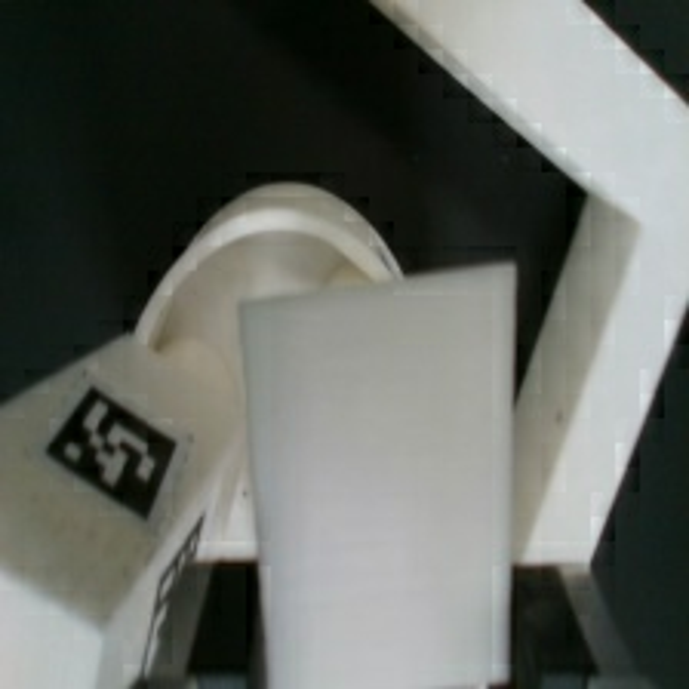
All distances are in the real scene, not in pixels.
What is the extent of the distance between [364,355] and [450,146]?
0.094 metres

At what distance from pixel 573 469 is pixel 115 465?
0.124 metres

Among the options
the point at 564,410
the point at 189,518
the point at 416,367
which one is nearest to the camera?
the point at 416,367

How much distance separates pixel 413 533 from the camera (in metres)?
0.077

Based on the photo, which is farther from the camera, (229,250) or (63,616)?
(229,250)

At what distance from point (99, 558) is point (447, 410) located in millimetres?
70

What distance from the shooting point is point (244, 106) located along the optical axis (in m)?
0.149

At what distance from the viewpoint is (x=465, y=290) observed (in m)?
0.072

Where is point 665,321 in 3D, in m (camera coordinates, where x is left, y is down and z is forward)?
(-0.088, -0.003, 0.136)

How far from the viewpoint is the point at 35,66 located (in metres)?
0.144

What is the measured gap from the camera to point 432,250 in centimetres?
16.0

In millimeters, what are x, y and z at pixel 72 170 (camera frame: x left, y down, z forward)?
(85, -29, 150)

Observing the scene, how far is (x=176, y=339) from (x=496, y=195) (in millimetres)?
108

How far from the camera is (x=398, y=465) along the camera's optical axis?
0.076 m

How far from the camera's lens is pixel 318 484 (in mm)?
76

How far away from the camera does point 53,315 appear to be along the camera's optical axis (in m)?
0.158

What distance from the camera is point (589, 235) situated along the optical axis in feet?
0.497

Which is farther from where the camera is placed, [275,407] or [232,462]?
[232,462]

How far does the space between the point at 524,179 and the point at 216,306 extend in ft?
0.335

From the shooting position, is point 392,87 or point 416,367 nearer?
point 416,367

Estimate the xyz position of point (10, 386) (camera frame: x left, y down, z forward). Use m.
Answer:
(0.112, 0.009, 0.161)

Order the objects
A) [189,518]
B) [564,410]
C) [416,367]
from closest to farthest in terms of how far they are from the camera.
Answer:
1. [416,367]
2. [189,518]
3. [564,410]

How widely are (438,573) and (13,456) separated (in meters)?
0.087
